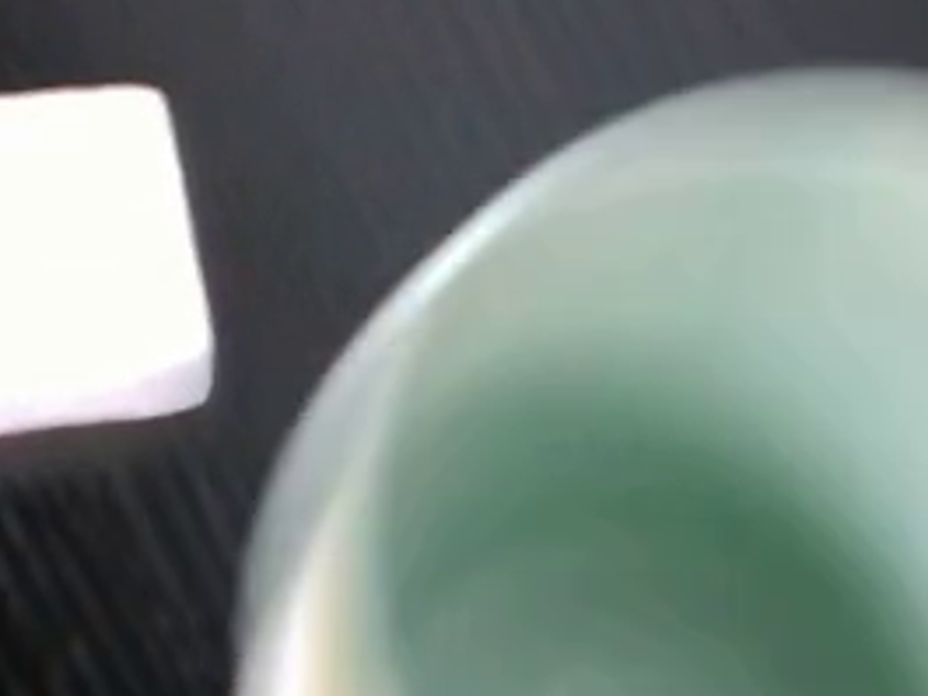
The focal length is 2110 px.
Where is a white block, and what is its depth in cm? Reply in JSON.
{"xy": [36, 271], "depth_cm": 26.8}
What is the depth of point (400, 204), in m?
0.29
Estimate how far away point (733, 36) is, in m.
0.31
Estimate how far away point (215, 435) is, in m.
0.28
